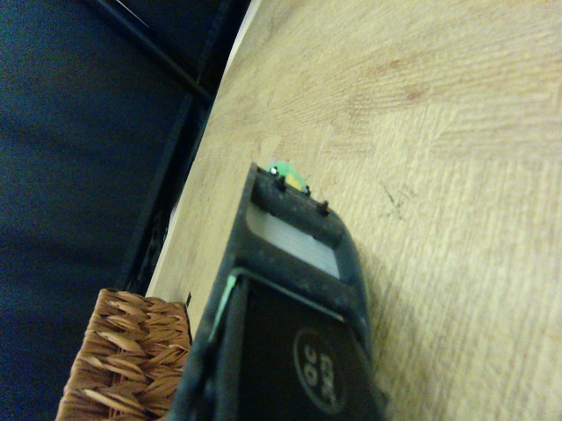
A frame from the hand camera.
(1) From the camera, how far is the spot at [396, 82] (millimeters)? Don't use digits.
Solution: One hundred sixteen millimetres.
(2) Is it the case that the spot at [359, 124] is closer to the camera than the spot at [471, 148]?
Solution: No.
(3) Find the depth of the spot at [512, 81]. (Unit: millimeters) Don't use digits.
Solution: Seventy-five millimetres.
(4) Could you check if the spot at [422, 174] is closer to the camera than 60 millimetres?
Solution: No.
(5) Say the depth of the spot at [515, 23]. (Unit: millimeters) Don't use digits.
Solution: Seventy-nine millimetres.
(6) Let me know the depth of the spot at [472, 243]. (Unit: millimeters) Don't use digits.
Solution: Seventy millimetres.
